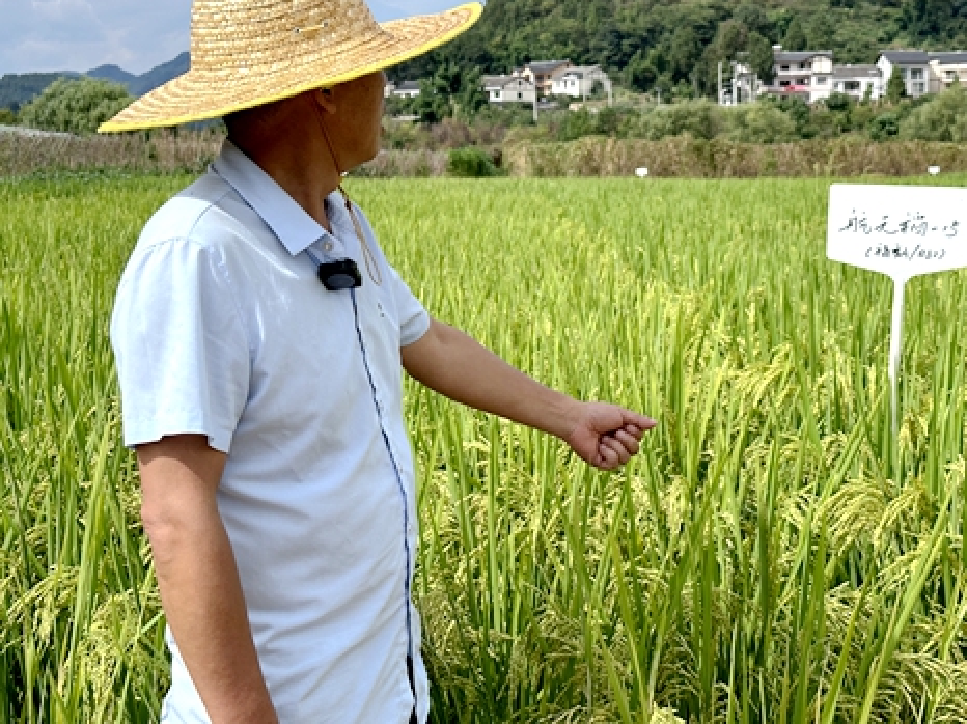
in the picture how much farther away the white sign board at pixel (903, 239) is than the shirt sleeve at pixel (179, 345)
I need it in metres. Tell me briefly. -> 1.86 m, approximately.
Figure out whether the wide brim straw hat at pixel (283, 38) or the point at (872, 550) is nearer the camera. Tell me briefly. -> That would be the wide brim straw hat at pixel (283, 38).
Which is nearer to the camera, would you say: the point at (673, 413) or the point at (241, 395)? Tell me briefly. -> That would be the point at (241, 395).
Estimate depth: the point at (247, 459). I need it in metres. Tell me briefly. -> 1.74 m.
I'm wondering how far the wide brim straw hat at pixel (283, 38) is from the white sign board at pixel (903, 239). I need it in metres. Tell me briefly. -> Around 1.98 m, point to point.
In three-dimensional space, how far apart are the shirt sleeve at pixel (179, 345) and the point at (247, 459)? I need it in metres. Tell me briefly. -> Around 0.16 m, point to point.
